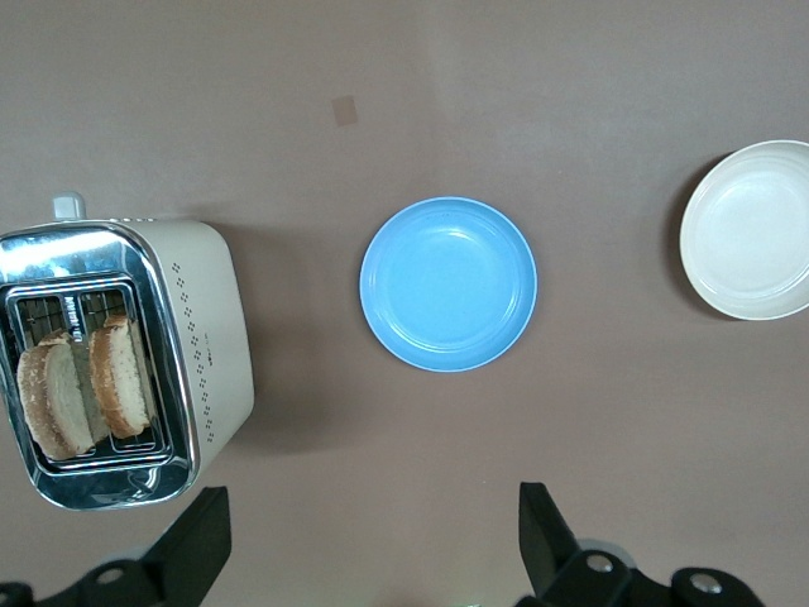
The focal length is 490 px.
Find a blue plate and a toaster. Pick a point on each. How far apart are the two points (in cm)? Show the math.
Blue plate: pixel (448, 277), depth ≈ 56.2 cm
Toaster: pixel (73, 271), depth ≈ 38.8 cm
Gap across the image ≈ 31.3 cm
Depth gap = 56.2 − 38.8 = 17.4 cm
Distance = √(gap across the image² + depth gap²) = √(31.3² + 17.4²) = 35.8 cm
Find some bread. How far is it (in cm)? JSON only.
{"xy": [114, 361], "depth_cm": 37.6}
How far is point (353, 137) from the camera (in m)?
0.544
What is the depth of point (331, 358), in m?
0.589
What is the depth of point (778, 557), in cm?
63.6
